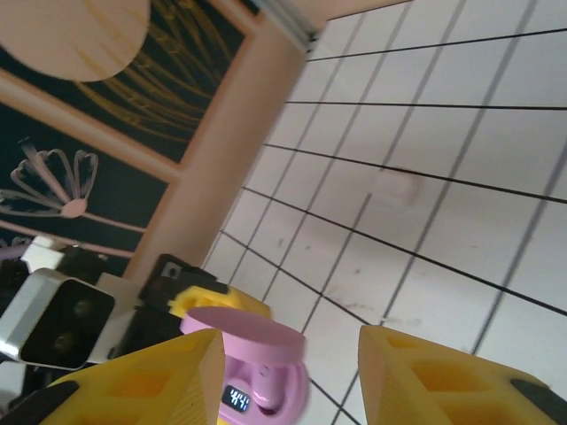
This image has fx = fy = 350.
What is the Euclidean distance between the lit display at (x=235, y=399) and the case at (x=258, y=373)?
1.8 centimetres.
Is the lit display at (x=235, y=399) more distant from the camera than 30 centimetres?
No.
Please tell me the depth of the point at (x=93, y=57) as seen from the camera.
58.5 centimetres.
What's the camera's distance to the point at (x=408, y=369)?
6.6 centimetres.
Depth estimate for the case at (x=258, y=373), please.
15.4 centimetres.
